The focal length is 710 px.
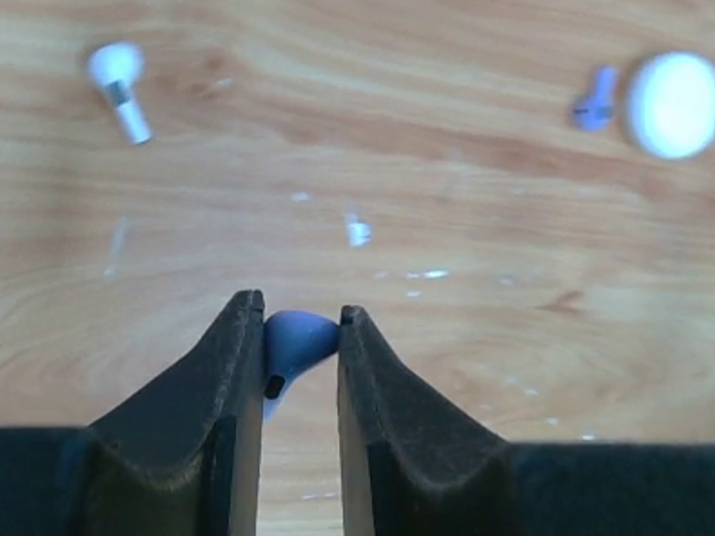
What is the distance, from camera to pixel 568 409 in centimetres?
35.0

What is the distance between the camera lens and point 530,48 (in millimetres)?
311

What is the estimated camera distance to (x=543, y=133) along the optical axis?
0.321 meters

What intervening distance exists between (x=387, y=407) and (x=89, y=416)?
182 mm

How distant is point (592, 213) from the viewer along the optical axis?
1.119 feet

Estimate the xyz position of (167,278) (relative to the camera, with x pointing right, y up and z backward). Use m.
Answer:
(-0.067, -0.004, -0.248)

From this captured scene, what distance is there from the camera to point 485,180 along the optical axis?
0.309 meters

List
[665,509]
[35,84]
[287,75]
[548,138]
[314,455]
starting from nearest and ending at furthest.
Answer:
[665,509] < [35,84] < [287,75] < [314,455] < [548,138]

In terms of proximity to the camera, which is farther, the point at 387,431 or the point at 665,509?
the point at 387,431

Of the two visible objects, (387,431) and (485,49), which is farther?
(485,49)

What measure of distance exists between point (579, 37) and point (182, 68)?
185mm

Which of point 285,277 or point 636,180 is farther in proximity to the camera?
point 636,180

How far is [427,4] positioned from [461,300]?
0.124m

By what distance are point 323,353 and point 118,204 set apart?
12.3 cm

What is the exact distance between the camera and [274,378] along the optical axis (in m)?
0.143

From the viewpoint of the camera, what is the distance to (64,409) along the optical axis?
0.237 m

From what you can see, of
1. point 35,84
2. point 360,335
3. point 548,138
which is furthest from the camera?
point 548,138

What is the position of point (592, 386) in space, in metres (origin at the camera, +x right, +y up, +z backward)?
(0.113, -0.057, -0.356)

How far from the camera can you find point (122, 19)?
0.749 ft

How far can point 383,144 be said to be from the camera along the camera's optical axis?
0.283 m

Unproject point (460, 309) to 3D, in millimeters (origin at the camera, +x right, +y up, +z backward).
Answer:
(44, -18, -312)

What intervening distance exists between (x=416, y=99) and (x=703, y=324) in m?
0.212

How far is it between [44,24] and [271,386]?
0.150 m
